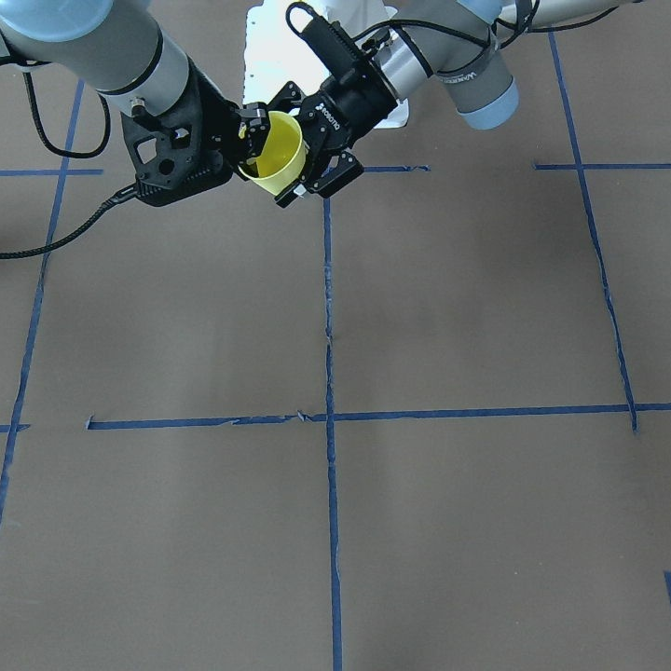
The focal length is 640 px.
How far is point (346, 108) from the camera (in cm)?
70.4
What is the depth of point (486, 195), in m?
0.992
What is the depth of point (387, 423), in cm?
83.5
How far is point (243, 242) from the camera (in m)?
0.935
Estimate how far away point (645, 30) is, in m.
1.152
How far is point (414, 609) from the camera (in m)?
0.746
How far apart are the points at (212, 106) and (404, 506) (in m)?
0.500
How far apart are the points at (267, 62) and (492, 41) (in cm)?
46.6
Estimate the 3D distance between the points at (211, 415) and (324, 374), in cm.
15.6
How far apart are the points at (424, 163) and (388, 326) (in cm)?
29.0
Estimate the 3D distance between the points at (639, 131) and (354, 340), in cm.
60.4
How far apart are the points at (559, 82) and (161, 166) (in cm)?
78.6
